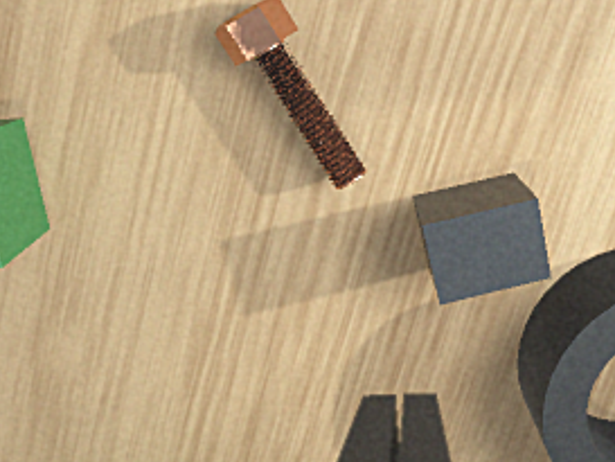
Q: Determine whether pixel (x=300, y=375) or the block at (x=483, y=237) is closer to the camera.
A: the block at (x=483, y=237)
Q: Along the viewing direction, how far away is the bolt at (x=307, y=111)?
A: roughly 29.5 centimetres
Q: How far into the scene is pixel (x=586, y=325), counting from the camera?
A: roughly 28.7 centimetres
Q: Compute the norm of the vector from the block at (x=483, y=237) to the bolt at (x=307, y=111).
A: roughly 8.7 centimetres
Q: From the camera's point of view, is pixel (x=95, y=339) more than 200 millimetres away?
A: yes
